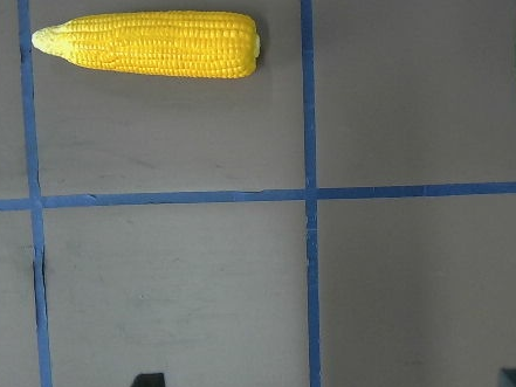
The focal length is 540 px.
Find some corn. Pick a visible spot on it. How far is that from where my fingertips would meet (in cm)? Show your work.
Where the fingertips would meet: pixel (327, 383), depth ≈ 16.0 cm
Corn: pixel (169, 43), depth ≈ 41.6 cm
Forward = object depth − fingertip depth = 41.6 − 16.0 = 25.6 cm
Right of the fingertips ≈ -10.3 cm
Down from the fingertips ≈ -16.8 cm
Straight-line distance = √(forward² + right² + down²) = √(25.6² + (-10.3)² + (-16.8)²) = 32.3 cm
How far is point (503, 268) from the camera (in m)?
0.469
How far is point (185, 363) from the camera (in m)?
0.480
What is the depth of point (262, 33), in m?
0.459
